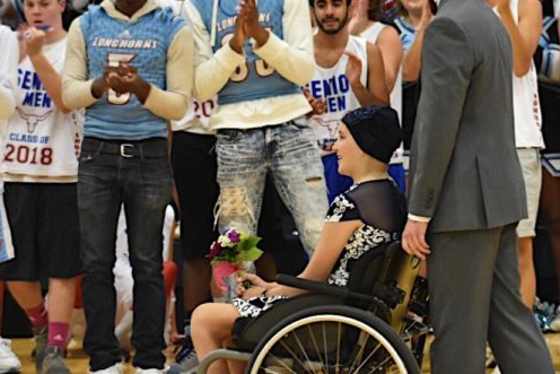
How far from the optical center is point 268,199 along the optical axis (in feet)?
49.9

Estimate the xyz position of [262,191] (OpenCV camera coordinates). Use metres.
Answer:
(-0.08, 0.02, 13.80)

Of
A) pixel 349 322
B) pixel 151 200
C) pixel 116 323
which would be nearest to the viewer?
pixel 349 322

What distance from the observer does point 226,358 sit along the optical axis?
9536 mm

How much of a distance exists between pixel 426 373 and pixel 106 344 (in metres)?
1.57

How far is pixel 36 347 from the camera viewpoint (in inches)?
600

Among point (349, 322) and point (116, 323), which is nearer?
point (349, 322)

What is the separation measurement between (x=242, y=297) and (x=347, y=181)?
5103 mm

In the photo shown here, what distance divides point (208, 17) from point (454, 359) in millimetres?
4729

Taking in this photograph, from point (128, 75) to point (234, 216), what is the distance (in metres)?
1.04

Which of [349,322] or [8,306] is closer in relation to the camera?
[349,322]

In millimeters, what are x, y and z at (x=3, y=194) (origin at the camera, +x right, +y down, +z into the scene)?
(-1361, 39, 14775)

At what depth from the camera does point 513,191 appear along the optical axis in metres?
9.56

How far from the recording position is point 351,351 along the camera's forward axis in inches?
368

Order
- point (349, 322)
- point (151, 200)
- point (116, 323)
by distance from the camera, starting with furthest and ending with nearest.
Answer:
point (116, 323) → point (151, 200) → point (349, 322)

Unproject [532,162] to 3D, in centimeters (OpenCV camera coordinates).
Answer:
(125, -12, 1476)

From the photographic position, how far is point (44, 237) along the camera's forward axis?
1479 centimetres

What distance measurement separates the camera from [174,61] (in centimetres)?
1359

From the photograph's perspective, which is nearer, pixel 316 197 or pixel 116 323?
pixel 316 197

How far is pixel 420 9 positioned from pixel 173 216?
73.6 inches

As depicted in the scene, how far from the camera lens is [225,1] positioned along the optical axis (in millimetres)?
13812

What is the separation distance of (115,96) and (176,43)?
38 centimetres

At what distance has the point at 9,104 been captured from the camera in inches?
523
